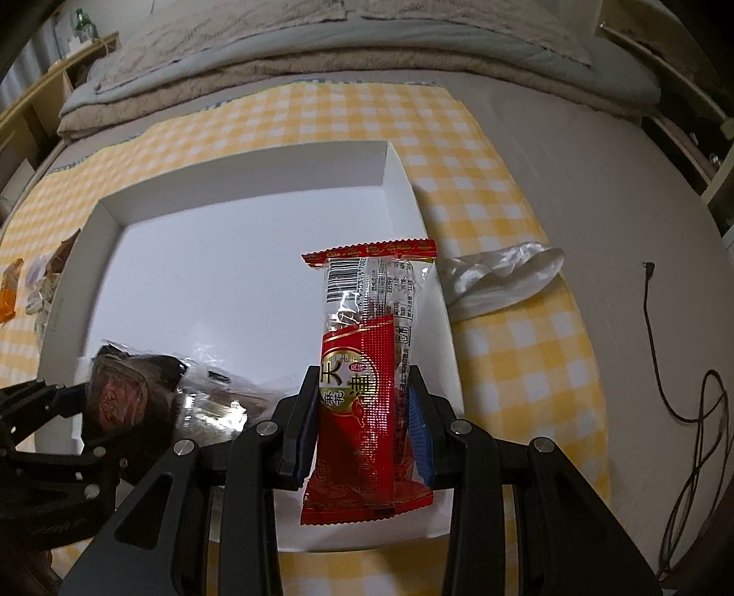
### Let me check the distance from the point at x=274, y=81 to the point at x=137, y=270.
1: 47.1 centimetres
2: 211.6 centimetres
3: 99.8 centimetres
1: 47.1 centimetres

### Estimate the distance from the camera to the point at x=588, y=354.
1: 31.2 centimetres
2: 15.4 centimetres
2: 15.4 centimetres

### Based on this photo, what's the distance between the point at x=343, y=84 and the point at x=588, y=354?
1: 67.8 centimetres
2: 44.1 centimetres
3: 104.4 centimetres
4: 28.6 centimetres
2: 44.1 centimetres

